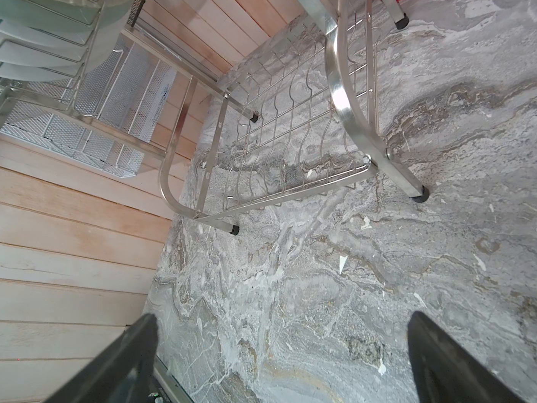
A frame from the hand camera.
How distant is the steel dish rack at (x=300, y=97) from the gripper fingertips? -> Approx. 41.2 cm
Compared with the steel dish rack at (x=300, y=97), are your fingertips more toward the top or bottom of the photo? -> Bottom
